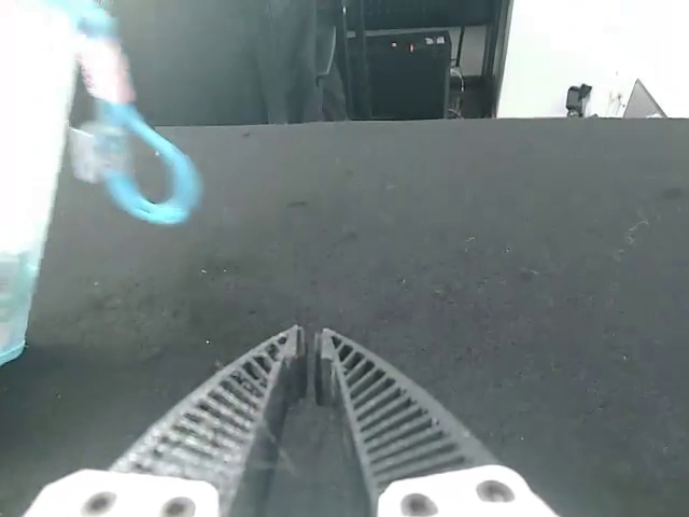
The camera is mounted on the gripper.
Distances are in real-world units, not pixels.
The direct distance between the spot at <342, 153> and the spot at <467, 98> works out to 147.3 cm.
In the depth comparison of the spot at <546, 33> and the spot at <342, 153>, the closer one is the spot at <342, 153>.
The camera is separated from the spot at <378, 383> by 10.6 cm.
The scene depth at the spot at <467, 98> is 173.4 cm.
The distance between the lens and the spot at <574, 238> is 30.6 cm.
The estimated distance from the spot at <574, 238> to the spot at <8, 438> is 33.8 cm.
